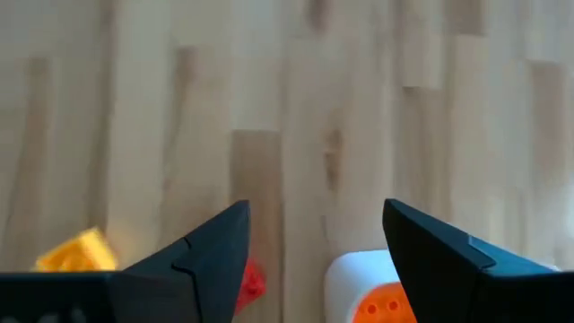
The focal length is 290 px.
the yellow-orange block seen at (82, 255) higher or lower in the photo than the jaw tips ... lower
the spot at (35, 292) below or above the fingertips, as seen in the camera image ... below
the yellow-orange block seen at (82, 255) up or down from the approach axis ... down
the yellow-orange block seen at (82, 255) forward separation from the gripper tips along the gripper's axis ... 5.9 centimetres
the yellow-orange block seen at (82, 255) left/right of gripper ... left
